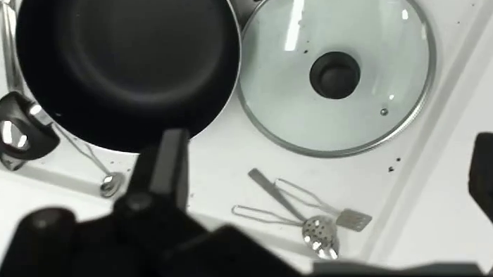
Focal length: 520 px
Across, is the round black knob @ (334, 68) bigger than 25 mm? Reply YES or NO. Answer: YES
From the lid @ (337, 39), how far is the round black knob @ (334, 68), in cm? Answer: 5
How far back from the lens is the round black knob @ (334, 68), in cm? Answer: 62
